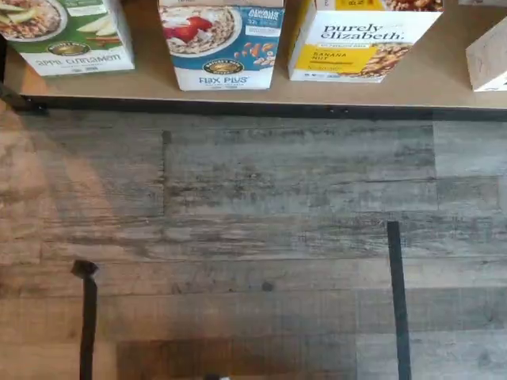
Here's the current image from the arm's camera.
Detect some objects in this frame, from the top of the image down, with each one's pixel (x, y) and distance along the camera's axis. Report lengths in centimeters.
- purely elizabeth cereal box: [55, 37], 54.2 cm
- purely elizabeth cereal box: [334, 40], 53.8 cm
- purely elizabeth cereal box: [212, 44], 53.4 cm
- white cardboard box: [486, 57], 64.4 cm

